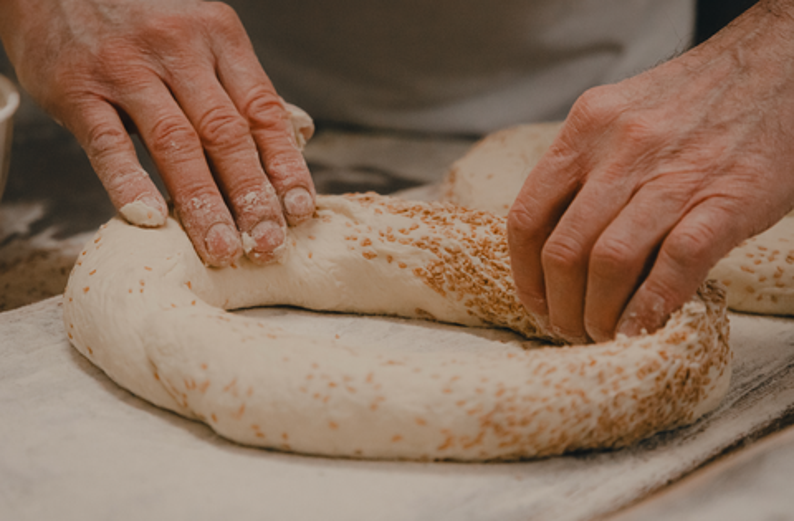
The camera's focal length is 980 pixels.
The range from the camera to the raw dough at pixel x=381, y=384 is 41.5 centimetres.
The maximum extent of the raw dough at pixel x=381, y=384 is roughly 29.0 centimetres.
